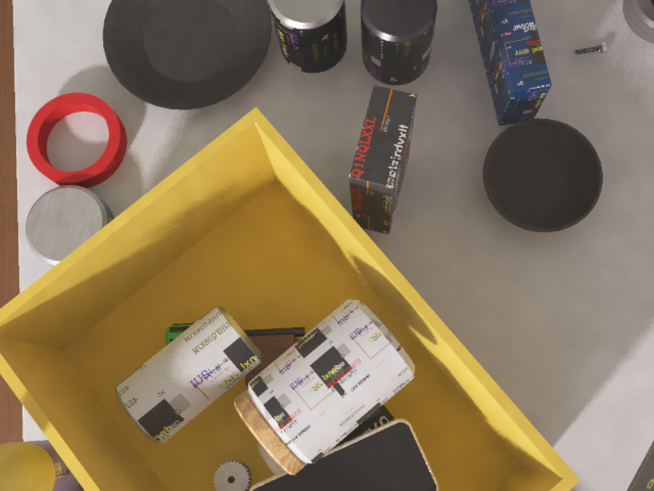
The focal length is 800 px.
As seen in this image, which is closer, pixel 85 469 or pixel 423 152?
pixel 85 469

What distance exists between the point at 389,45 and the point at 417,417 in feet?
1.195

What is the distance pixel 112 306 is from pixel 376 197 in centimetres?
30.2

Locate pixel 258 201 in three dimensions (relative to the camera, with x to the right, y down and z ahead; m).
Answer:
(-0.072, -0.047, 0.843)

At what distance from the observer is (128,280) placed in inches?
30.98

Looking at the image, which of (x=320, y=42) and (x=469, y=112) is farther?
(x=469, y=112)

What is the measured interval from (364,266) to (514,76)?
0.233 m

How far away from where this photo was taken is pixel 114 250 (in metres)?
0.702

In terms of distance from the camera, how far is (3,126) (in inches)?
68.96

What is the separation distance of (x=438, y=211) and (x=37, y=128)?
1.420 ft

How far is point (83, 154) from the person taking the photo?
2.850 ft

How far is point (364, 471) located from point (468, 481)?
0.422 feet

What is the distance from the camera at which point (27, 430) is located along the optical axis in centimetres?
81.0

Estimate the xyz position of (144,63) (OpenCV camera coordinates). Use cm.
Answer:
(-20.0, -19.9, 88.0)

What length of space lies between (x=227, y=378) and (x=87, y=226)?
23.2 cm

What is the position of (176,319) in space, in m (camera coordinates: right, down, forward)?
(-0.154, 0.076, 0.822)

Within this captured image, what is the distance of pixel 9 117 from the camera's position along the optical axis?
69.11 inches

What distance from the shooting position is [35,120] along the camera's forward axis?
85.4 cm

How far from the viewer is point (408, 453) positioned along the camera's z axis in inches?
27.65

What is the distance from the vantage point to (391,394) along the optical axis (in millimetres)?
653

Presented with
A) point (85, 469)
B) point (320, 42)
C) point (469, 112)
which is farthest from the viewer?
point (469, 112)

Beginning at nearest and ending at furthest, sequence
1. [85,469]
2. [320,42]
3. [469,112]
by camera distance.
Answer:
[85,469] < [320,42] < [469,112]
